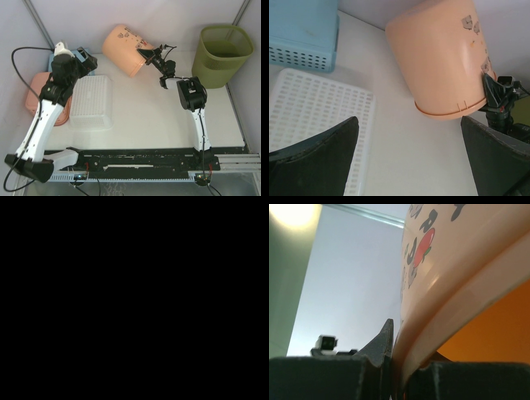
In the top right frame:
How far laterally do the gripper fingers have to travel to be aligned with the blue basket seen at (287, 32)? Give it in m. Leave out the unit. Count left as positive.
+0.268
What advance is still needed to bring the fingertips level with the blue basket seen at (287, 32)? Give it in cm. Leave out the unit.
26.9
